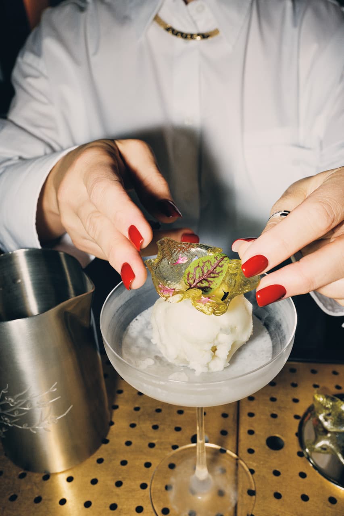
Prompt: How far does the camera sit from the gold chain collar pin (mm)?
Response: 467 millimeters

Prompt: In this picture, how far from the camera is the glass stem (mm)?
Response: 347 millimeters

